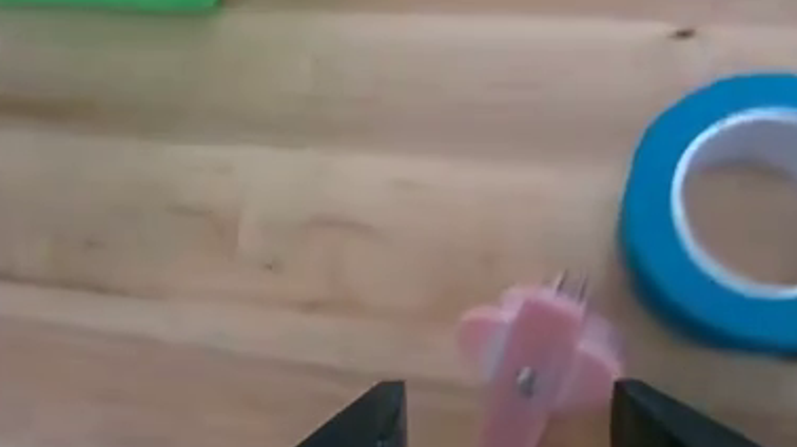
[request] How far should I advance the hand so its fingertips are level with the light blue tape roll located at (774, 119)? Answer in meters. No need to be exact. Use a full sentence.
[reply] Along the tool axis, the light blue tape roll located at (774, 119) sits beyond the tool tip by 0.06 m.
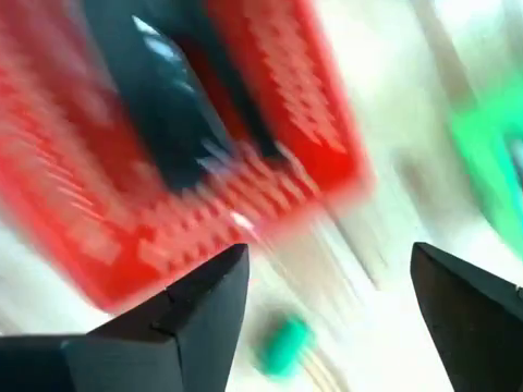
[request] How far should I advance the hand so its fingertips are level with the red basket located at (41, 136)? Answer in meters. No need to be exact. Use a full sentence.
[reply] Along the tool axis, the red basket located at (41, 136) sits beyond the tool tip by 0.05 m.
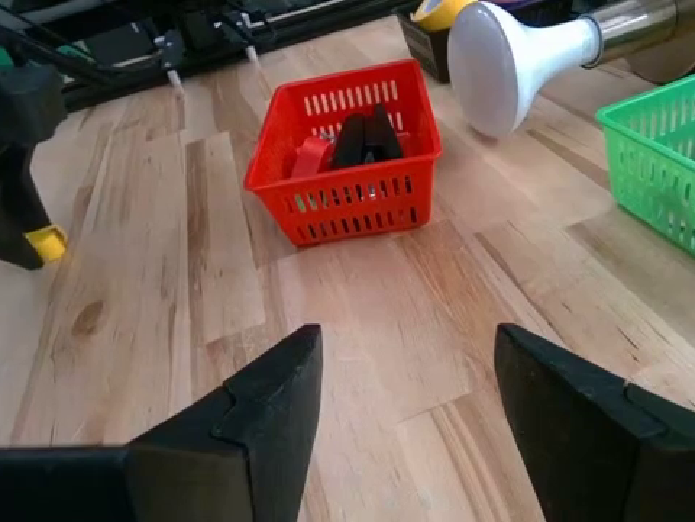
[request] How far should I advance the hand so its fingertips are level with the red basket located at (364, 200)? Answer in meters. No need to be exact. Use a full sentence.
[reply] Along the tool axis, the red basket located at (364, 200) sits beyond the tool tip by 0.18 m.
